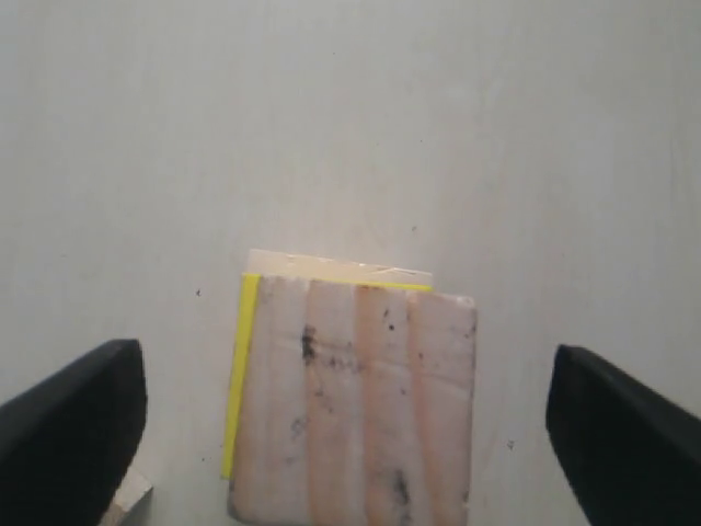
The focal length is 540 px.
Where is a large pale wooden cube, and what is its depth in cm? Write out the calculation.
Location: (354, 435)
Endpoints: (242, 397), (471, 417)
Size in pixels = √((471 − 242)² + (417 − 397)²) = 230 px
Actual size ≈ 4.9 cm
Depth = focal length × actual size ÷ size in pixels = 540 × 4.9 ÷ 230 = 11.5 cm
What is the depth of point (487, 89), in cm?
33.1
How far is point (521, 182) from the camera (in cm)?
32.3
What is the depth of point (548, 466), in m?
0.298
